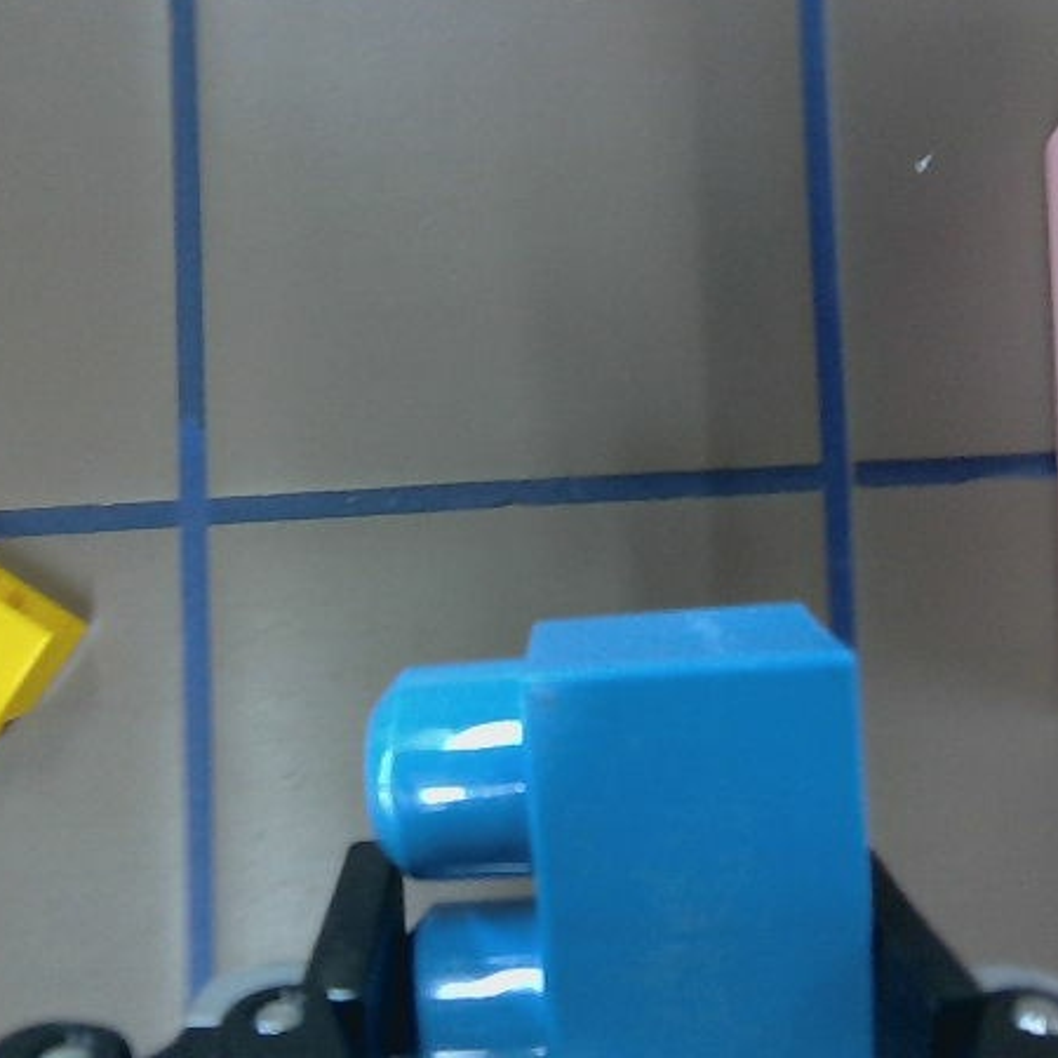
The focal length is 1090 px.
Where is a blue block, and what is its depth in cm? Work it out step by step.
Pixel: (659, 762)
Edge pixels: (399, 859), (863, 828)
Apparent span = √((863 − 399)² + (859 − 828)²) = 465 px
True span ≈ 5.5 cm
Distance = focal length × true span / apparent span = 1090 × 5.5 / 465 = 12.9 cm
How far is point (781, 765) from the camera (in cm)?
11.9
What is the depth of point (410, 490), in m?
0.408
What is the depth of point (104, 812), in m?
0.400
